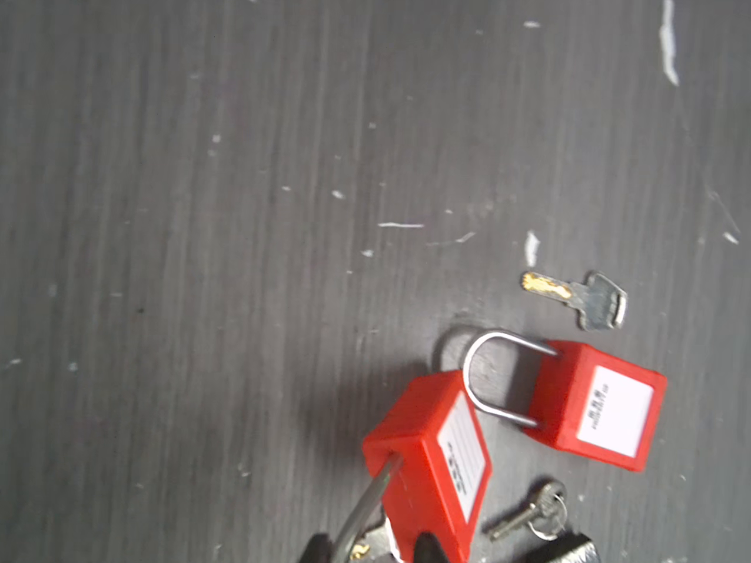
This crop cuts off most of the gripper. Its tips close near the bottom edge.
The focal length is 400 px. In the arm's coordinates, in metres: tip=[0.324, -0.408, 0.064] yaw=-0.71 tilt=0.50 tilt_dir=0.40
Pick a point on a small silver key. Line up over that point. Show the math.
Small silver key: at (597, 298)
Spot straight below the gripper: (333, 480)
Gap right in the picture ~ 0.115 m
Gap up in the picture ~ 0.062 m
Picture right, in the arm's axes = (cos(yaw), sin(yaw)) = (cos(-0.71), sin(-0.71)) = (0.758, -0.652)
Picture up, in the arm's axes = (-sin(yaw), cos(yaw)) = (0.652, 0.758)
Move = gap right * picture right + gap up * picture up = 0.115 * (0.758, -0.652) + 0.062 * (0.652, 0.758) = (0.128, -0.028) m
New position = tip + move = (0.324, -0.408) + (0.128, -0.028) = (0.452, -0.436) m
Length of the move = sqrt(0.128**2 + (-0.028)**2) = 0.131 m
Already lined up (within 0.02 m)? 0.131 >= 0.02, so no
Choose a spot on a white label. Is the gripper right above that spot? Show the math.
White label: at (617, 409)
Spot straight below the gripper: (333, 480)
Gap right in the picture ~ 0.107 m
Gap up in the picture ~ 0.021 m
Picture right, in the arm's axes = (cos(yaw), sin(yaw)) = (cos(-0.71), sin(-0.71)) = (0.758, -0.652)
Picture up, in the arm's axes = (-sin(yaw), cos(yaw)) = (0.652, 0.758)
Move = gap right * picture right + gap up * picture up = 0.107 * (0.758, -0.652) + 0.021 * (0.652, 0.758) = (0.095, -0.054) m
New position = tip + move = (0.324, -0.408) + (0.095, -0.054) = (0.419, -0.462) m
Length of the move = sqrt(0.095**2 + (-0.054)**2) = 0.109 m
Lined up (within 0.02 m)? 0.109 >= 0.02, so no
